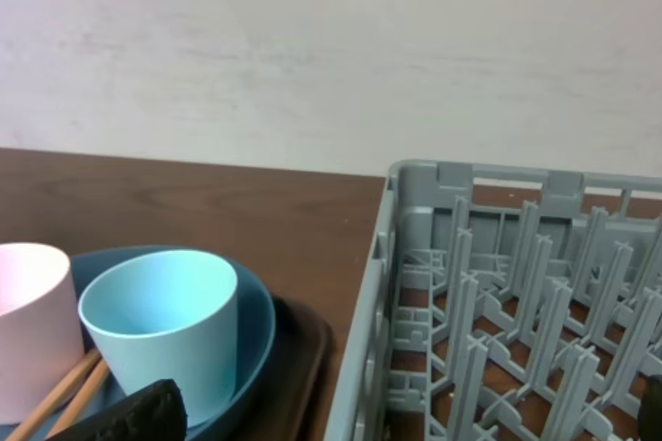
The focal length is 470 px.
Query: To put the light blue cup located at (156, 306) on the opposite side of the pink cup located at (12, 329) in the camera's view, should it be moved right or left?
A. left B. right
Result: A
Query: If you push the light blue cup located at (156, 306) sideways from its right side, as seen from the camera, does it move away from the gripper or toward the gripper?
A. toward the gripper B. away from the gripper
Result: B
